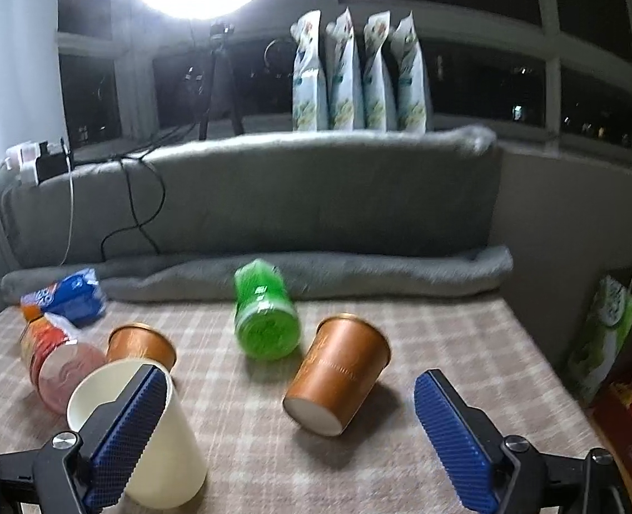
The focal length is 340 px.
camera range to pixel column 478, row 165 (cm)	42
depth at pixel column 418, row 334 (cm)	37
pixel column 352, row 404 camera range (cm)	24
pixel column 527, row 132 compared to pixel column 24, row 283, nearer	pixel column 24, row 283
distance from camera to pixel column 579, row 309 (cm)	52
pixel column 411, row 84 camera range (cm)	54
